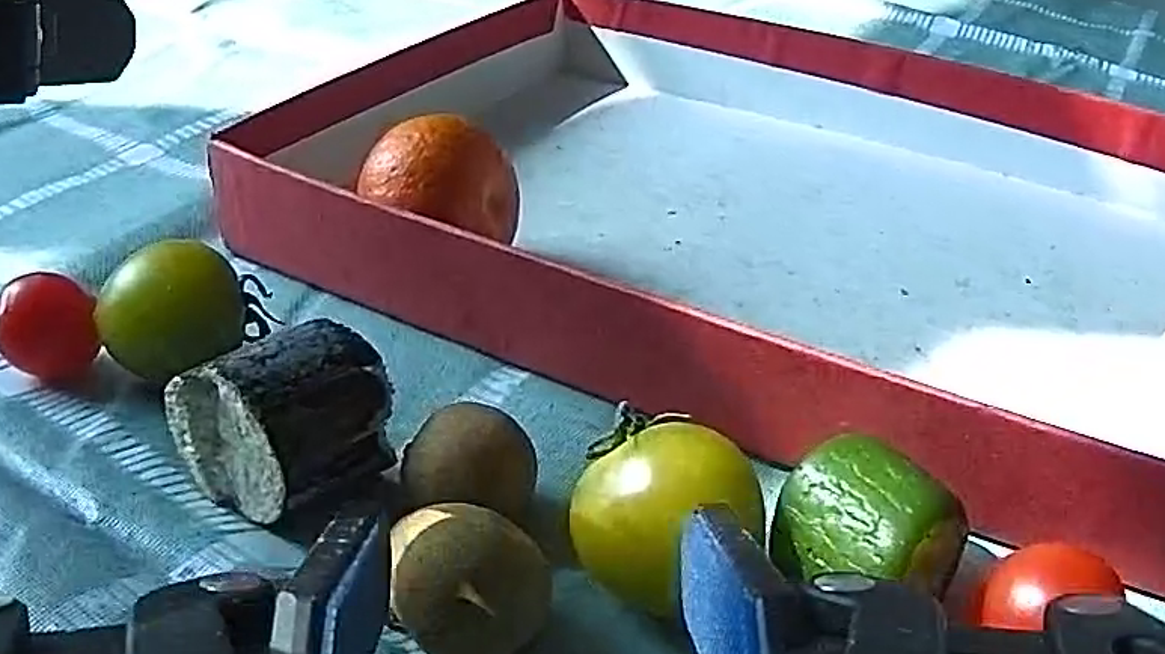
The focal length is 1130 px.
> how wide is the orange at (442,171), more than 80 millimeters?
No.
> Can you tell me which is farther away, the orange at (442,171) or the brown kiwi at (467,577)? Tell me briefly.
The orange.
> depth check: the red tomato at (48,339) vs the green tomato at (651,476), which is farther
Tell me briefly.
I think the red tomato.
